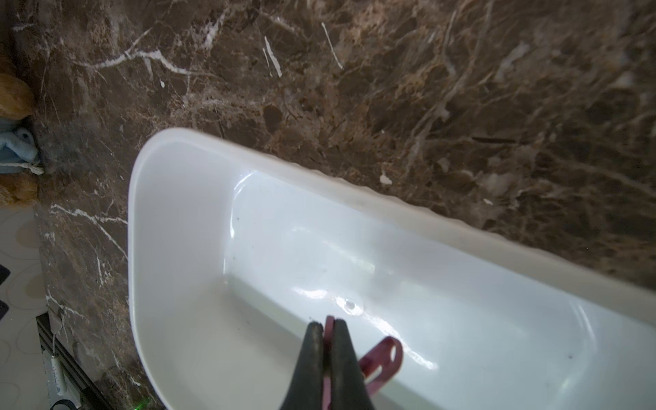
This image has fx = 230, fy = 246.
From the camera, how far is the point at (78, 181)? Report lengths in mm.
Roughly 299 millimeters
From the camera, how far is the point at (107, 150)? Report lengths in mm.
Roughly 256 millimeters
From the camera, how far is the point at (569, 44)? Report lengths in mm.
Roughly 91 millimeters
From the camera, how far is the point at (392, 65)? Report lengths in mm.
Roughly 119 millimeters
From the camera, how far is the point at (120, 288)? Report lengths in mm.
Roughly 297 millimeters
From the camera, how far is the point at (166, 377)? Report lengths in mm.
Roughly 140 millimeters
